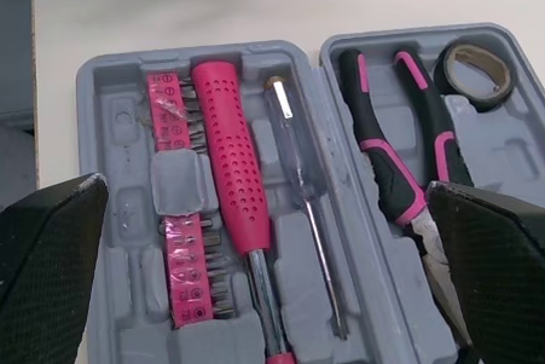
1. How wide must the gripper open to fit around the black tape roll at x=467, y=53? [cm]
about 4.2 centimetres
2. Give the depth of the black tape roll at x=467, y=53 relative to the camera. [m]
about 0.273 metres
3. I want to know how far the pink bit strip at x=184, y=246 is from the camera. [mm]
about 206 millimetres
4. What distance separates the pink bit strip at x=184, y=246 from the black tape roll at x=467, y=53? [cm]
about 19.8 centimetres
